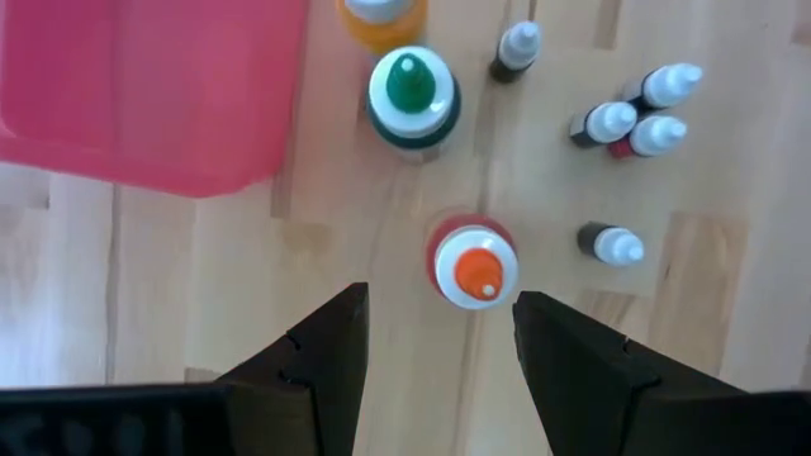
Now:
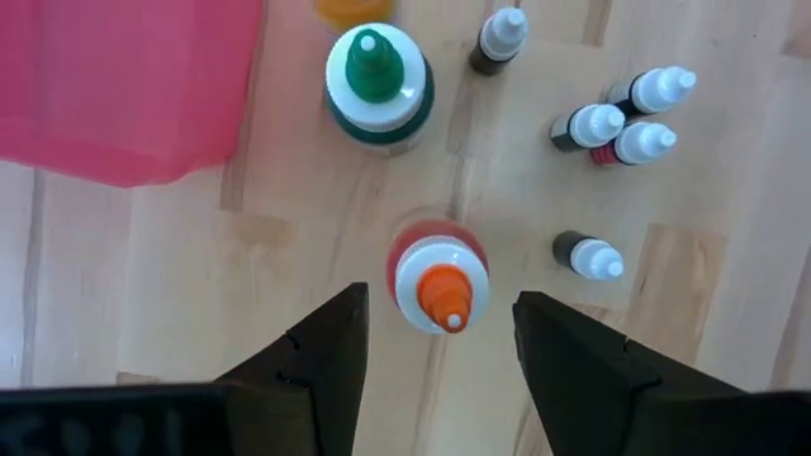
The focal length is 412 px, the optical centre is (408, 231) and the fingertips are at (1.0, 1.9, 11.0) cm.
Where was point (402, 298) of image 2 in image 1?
[441, 280]
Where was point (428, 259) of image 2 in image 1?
[461, 246]
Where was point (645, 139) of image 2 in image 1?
[657, 132]
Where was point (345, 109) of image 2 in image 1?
[386, 121]
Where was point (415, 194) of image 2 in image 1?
[445, 195]
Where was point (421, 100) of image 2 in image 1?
[450, 110]
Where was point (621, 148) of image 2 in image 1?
[636, 142]
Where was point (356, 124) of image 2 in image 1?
[395, 133]
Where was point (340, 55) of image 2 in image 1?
[381, 75]
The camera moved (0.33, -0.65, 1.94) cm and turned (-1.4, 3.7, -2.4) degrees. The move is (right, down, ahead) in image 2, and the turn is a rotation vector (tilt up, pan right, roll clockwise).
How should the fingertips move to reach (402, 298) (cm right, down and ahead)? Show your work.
In image 1: (441, 280)
Lens distortion: small
Without the rotation = (441, 280) rotated by (1.4, -3.7, 2.4) degrees = (412, 270)
Disparity in y = 270 − 298 = -28 px
Pixels from centre = 270 − 231 = 39 px
Depth = (focal length × move down − pixels from centre × move ahead) ÷ disparity = (412 × (-0.65) − 39 × 1.94) ÷ (-28) = (-267.8 − 75.66) ÷ (-28) = -343.46 ÷ (-28) = 12.3 cm
Right of the camera = (x − centre x) × depth ÷ focal length = (402 − 408) × 12.3 ÷ 412 = -0.2 cm
Down from the camera = (y − centre y) × depth ÷ focal length = (298 − 231) × 12.3 ÷ 412 = 2.0 cm
Offset = (right, down, depth) − fingertips = (-0.2, 2.0, 12.3) − (1.0, 1.9, 11.0) = (-1.2, 0.1, 1.3) cm
Between the fingers? maybe
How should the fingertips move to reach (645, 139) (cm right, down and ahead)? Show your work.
In image 1: (657, 132)
Lens distortion: small
Without the rotation = (657, 132) rotated by (1.4, -3.7, 2.4) degrees = (627, 135)
Disparity in x = 627 − 645 = -18 px
Pixels from centre = 627 − 408 = 219 px
Depth = (focal length × move right − pixels from centre × move ahead) ÷ disparity = (412 × 0.33 − 219 × 1.94) ÷ (-18) = (135.96 − 424.86) ÷ (-18) = -288.9 ÷ (-18) = 16.0 cm
Right of the camera = (x − centre x) × depth ÷ focal length = (645 − 408) × 16.0 ÷ 412 = 9.2 cm
Down from the camera = (y − centre y) × depth ÷ focal length = (139 − 231) × 16.0 ÷ 412 = -3.6 cm
Offset = (right, down, depth) − fingertips = (9.2, -3.6, 16.0) − (1.0, 1.9, 11.0) = (8.2, -5.5, 5.0) cm
Between the fingers? no
